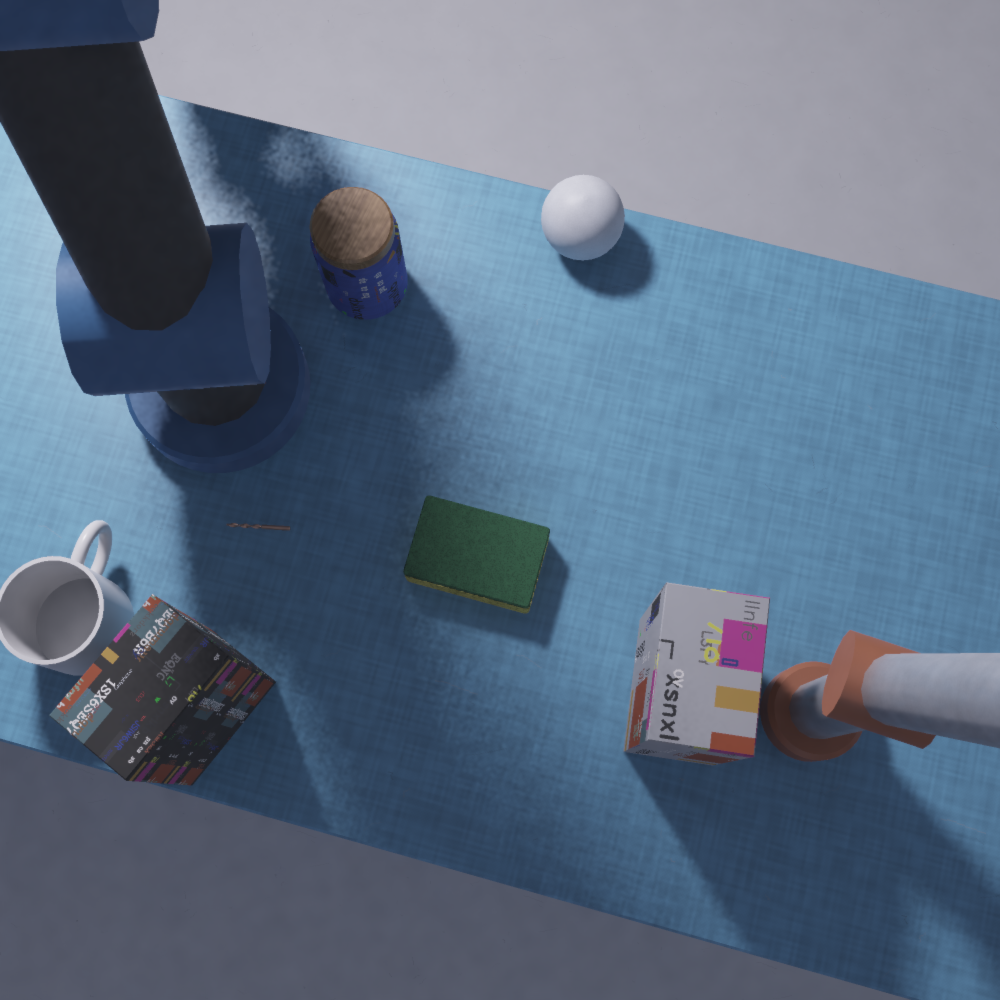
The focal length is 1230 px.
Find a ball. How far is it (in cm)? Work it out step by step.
Location: (582, 217)
Endpoints: (553, 247), (612, 187)
Span in the image = √((612 − 553)² + (247 − 187)²) = 84 px
Physical span ≈ 6.5 cm
Depth = focal length × physical span / span in the image = 1230 × 6.5 / 84 = 95.2 cm
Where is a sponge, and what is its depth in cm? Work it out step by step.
Location: (476, 554)
Endpoints: (414, 537), (539, 571)
Span in the image = √((539 − 414)² + (571 − 537)²) = 130 px
Physical span ≈ 9.8 cm
Depth = focal length × physical span / span in the image = 1230 × 9.8 / 130 = 92.7 cm
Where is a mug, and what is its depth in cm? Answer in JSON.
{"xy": [64, 607], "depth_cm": 94.1}
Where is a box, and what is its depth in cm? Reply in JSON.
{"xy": [698, 676], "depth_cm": 77.0}
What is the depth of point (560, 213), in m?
0.959
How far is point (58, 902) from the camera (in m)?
1.526
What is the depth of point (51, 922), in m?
1.520
